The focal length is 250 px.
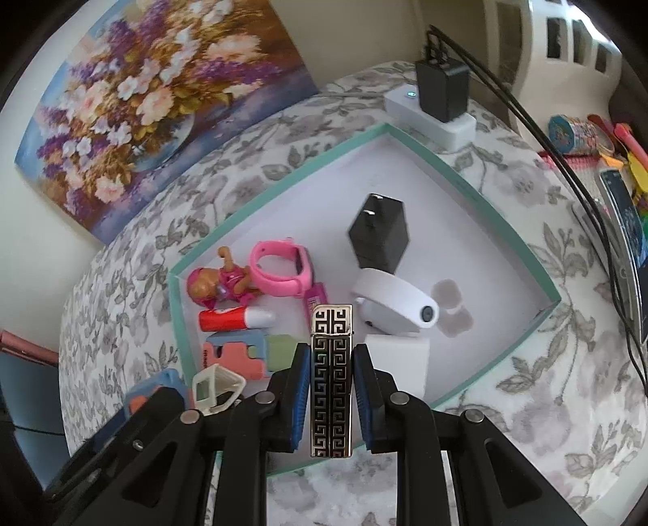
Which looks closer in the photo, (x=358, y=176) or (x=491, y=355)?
(x=491, y=355)

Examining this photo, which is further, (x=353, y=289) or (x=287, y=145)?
(x=287, y=145)

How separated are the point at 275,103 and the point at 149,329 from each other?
39.8cm

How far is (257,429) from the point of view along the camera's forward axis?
0.210ft

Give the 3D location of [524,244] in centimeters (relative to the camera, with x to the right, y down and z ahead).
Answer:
(14.2, -2.9, 13.8)

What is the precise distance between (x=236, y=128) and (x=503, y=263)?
1.410 feet

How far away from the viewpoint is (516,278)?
0.515 ft

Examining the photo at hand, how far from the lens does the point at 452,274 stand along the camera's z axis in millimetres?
176

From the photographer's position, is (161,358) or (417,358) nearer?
(417,358)

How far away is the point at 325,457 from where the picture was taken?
10.0 centimetres

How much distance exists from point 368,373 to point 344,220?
0.520 feet

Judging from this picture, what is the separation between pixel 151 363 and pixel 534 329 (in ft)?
1.299

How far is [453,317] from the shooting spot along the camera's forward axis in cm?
16.7

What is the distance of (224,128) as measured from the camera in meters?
0.338

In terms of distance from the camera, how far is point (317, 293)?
19.5 cm

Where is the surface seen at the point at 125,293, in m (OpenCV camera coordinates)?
(-0.346, 0.014, 0.321)

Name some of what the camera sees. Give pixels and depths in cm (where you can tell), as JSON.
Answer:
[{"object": "black adapter", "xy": [441, 97], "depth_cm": 16.9}, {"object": "black plug", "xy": [380, 236], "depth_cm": 14.9}, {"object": "red tube", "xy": [226, 319], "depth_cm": 19.9}, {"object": "pink watch band", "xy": [280, 269]}, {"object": "pink doll", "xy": [214, 283], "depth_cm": 21.2}, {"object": "flower painting", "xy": [154, 93]}]

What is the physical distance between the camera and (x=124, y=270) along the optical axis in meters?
0.350
